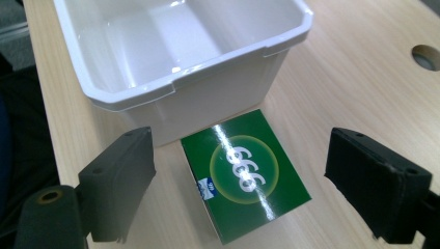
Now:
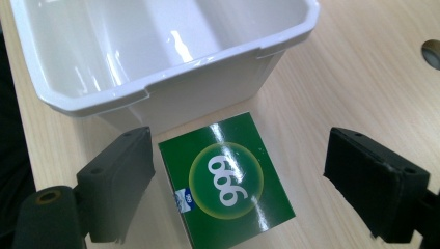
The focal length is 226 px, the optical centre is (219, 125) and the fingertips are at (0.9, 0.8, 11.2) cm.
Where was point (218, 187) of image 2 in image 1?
[237, 175]
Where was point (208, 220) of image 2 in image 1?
[230, 205]
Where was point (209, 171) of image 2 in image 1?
[228, 161]
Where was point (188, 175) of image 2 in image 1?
[209, 166]
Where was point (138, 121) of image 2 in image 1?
[160, 122]
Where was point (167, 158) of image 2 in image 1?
[188, 151]
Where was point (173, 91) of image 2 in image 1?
[193, 90]
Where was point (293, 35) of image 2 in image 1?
[293, 35]
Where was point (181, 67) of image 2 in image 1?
[201, 65]
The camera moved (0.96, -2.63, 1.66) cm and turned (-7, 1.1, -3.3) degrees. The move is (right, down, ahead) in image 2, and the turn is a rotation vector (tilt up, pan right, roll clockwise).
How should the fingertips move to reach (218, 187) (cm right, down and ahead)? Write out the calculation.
Match in image 1: (237, 175)
Lens distortion: small
Without the rotation = (237, 175) rotated by (7, -1.1, 3.3) degrees = (230, 147)
Parallax in y = 147 - 187 = -40 px
Pixels from centre = 147 - 125 = 22 px
Depth = (focal length × move down - pixels from centre × move ahead) / parallax = (226 × (-2.63) - 22 × 1.66) / (-40) = (-594.38 - 36.52) / (-40) = -630.9 / (-40) = 15.8 cm
Right of the camera = (x - centre x) × depth / focal length = (218 - 219) × 15.8 / 226 = -0.1 cm
Down from the camera = (y - centre y) × depth / focal length = (187 - 125) × 15.8 / 226 = 4.3 cm
Offset = (right, down, depth) - fingertips = (-0.1, 4.3, 15.8) - (0.9, 0.8, 11.2) = (-1.0, 3.5, 4.6) cm
If I closed now, would that point be between the fingertips? no
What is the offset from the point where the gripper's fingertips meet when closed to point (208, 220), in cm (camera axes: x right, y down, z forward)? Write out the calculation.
Match in image 1: (230, 205)
Lens distortion: small
Without the rotation = (230, 205) rotated by (7, -1.1, 3.3) degrees = (222, 175)
Parallax in y = 175 - 220 = -45 px
Pixels from centre = 175 - 125 = 50 px
Depth = (focal length × move down - pixels from centre × move ahead) / parallax = (226 × (-2.63) - 50 × 1.66) / (-45) = (-594.38 - 83) / (-45) = -677.38 / (-45) = 15.1 cm
Right of the camera = (x - centre x) × depth / focal length = (208 - 219) × 15.1 / 226 = -0.7 cm
Down from the camera = (y - centre y) × depth / focal length = (220 - 125) × 15.1 / 226 = 6.3 cm
Offset = (right, down, depth) - fingertips = (-0.7, 6.3, 15.1) - (0.9, 0.8, 11.2) = (-1.6, 5.5, 3.9) cm
If I closed now, would that point be between the fingertips? no
